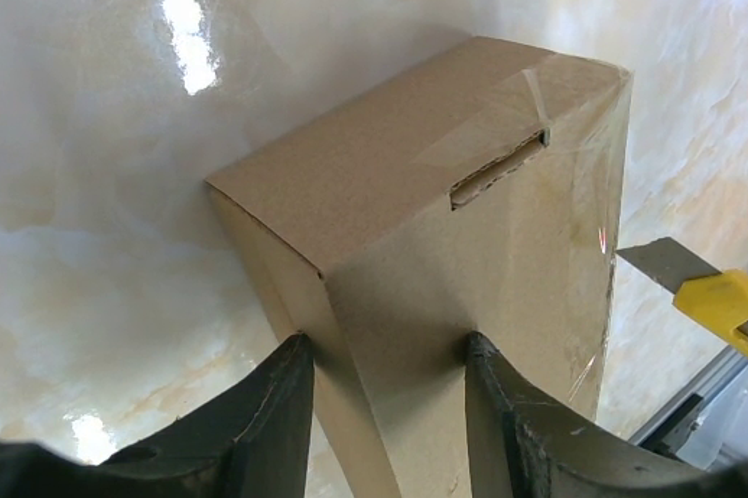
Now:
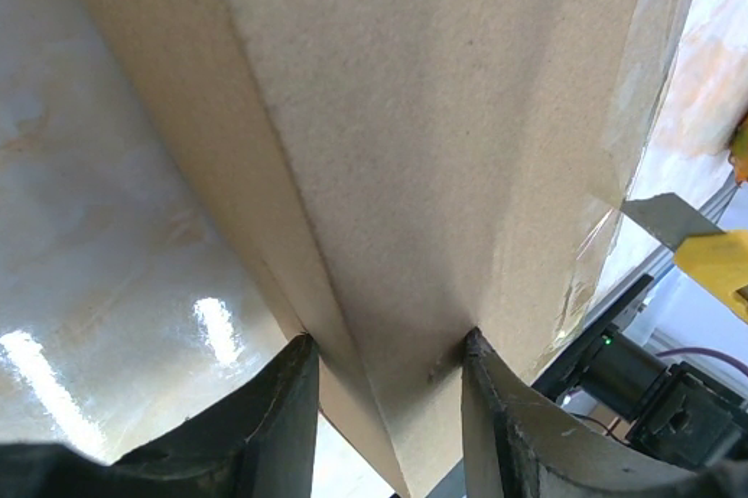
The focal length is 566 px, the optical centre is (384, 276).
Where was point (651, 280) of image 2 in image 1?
[702, 400]
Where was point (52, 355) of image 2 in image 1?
hidden
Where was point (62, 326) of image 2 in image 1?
hidden
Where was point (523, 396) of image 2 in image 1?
on the gripper
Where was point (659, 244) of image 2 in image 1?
[703, 366]
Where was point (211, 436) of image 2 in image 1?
on the gripper
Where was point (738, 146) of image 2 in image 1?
out of view
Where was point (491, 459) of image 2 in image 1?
on the gripper
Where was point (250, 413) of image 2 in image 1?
on the gripper
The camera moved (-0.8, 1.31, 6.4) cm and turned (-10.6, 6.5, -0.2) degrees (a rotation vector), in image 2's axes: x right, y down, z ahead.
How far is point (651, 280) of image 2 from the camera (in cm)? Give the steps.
In image 1: (702, 400)
Lens distortion: small
Without the rotation = (702, 400) rotated by (10.6, -6.5, 0.2) degrees = (616, 290)
Parallax in x = 616 - 651 = -35 px
Pixels from centre = 616 - 384 = 232 px
Depth = (focal length × move right - pixels from centre × move ahead) / parallax = (566 × (-0.8) - 232 × 6.4) / (-35) = (-452.8 - 1484.8) / (-35) = -1937.6 / (-35) = 55.4 cm
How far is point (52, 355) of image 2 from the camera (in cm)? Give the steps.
In image 1: hidden, so can't triangulate
Depth ≈ 11.3 cm
